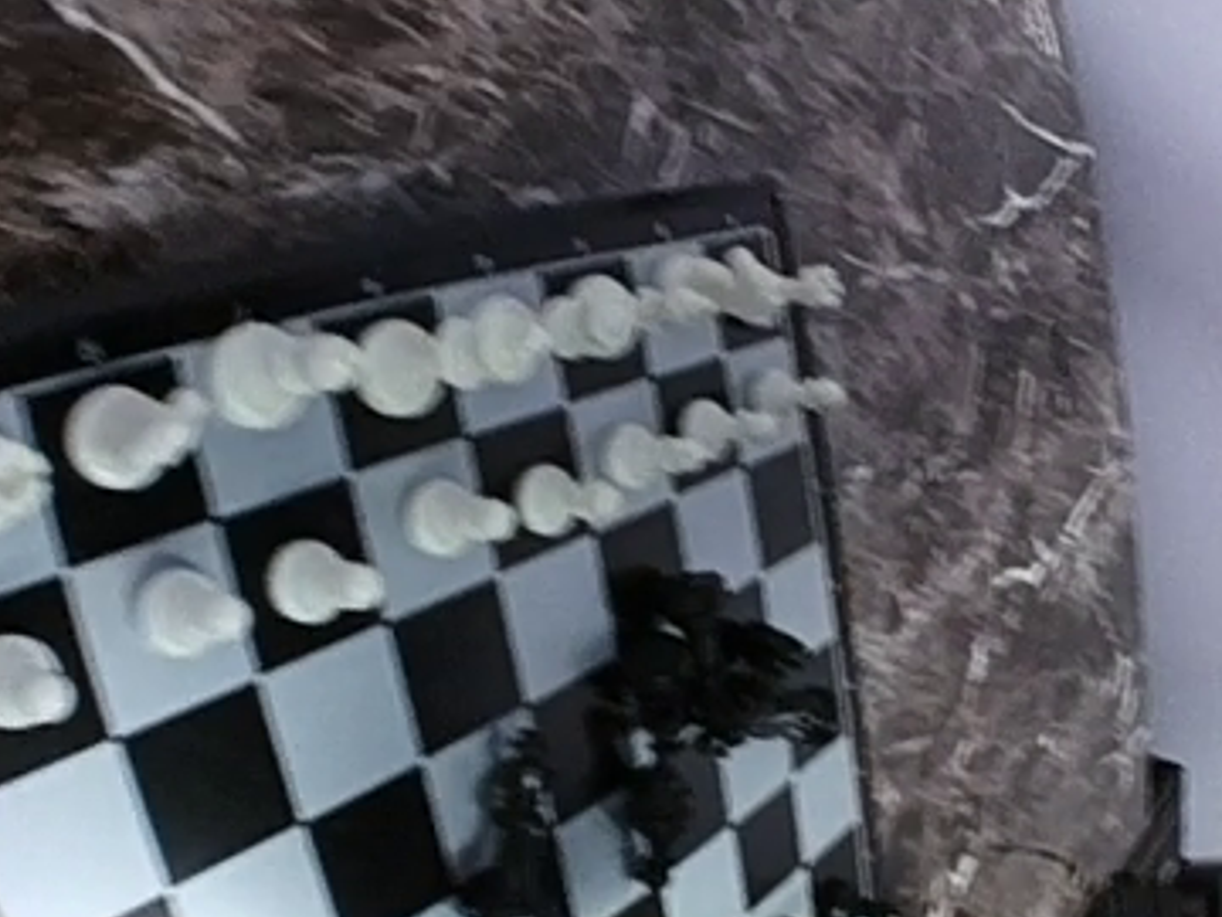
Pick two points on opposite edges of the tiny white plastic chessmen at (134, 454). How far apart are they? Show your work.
Real size ≈ 1.7 cm
Edge pixels: (133, 491), (138, 393)
Size in the image = √((138 - 133)² + (491 - 393)²) = 98 px
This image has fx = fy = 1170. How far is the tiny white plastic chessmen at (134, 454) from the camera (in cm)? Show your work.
Depth = focal length × real size / size in the image = 1170 × 1.7 / 98 = 20.3 cm
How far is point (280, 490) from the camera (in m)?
0.220
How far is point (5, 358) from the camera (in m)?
0.182
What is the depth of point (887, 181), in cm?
41.3
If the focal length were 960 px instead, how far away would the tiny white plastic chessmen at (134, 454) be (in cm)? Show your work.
Depth = focal length × real size / size in the image = 960 × 1.7 / 98 = 16.7 cm
